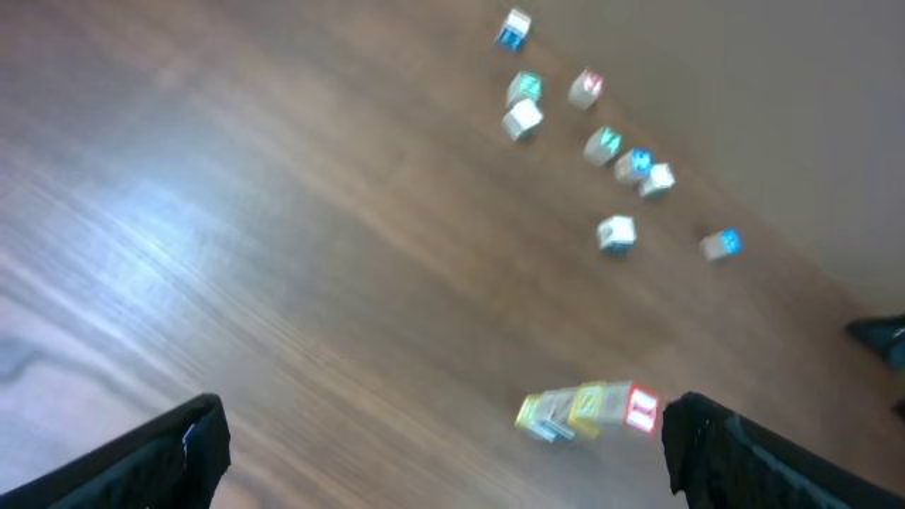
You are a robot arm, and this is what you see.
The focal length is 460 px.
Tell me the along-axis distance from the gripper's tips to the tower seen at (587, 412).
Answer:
Around 200 millimetres to go.
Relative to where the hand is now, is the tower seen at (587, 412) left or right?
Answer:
Right, that's it.
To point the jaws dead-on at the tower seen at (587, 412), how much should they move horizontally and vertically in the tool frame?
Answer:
Move 106 millimetres right and 199 millimetres down.
